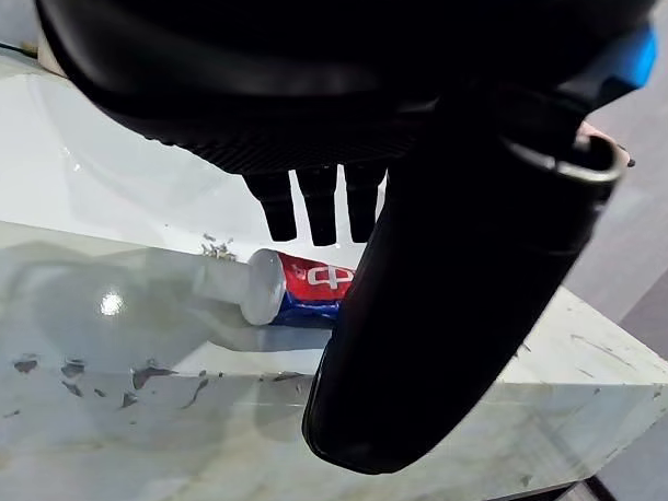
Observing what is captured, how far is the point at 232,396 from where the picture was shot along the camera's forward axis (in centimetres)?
14.1

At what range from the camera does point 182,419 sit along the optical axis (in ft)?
0.461

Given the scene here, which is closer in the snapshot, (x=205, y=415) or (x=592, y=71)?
(x=592, y=71)

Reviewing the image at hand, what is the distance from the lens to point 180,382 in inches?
5.10

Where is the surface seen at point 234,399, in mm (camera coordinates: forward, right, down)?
(143, -42, 64)

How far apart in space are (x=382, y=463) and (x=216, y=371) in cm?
8.5

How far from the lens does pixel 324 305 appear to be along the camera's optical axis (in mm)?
158

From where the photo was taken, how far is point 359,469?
7.2 cm

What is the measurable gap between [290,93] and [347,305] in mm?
37

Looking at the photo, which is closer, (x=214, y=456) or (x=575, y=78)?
(x=575, y=78)

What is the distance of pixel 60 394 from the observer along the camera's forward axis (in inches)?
4.61

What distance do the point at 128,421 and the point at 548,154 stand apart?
162 mm

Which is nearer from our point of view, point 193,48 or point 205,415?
point 193,48

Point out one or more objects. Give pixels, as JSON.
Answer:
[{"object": "tube", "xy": [307, 291]}]

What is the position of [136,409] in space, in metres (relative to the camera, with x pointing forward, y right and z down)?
(0.131, -0.076, 0.062)

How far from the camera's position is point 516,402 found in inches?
8.72

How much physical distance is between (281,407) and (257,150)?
0.127 metres

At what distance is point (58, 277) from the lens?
136 mm
